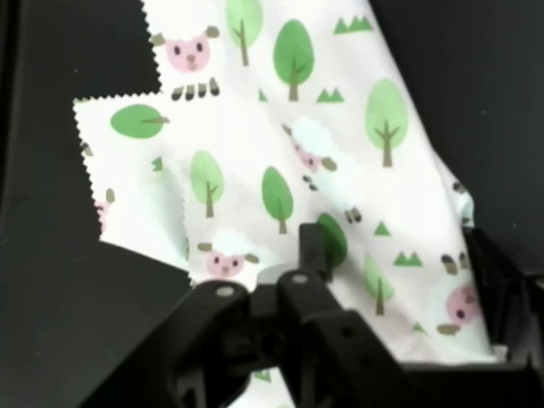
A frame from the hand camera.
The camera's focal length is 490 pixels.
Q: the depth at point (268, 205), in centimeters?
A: about 17.5 cm
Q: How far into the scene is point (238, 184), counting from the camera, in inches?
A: about 6.9 in
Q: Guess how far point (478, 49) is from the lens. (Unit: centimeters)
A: about 15.1 cm
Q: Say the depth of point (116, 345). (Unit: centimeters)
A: about 22.0 cm
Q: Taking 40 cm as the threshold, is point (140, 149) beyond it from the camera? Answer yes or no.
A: no
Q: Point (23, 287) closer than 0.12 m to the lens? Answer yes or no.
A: no
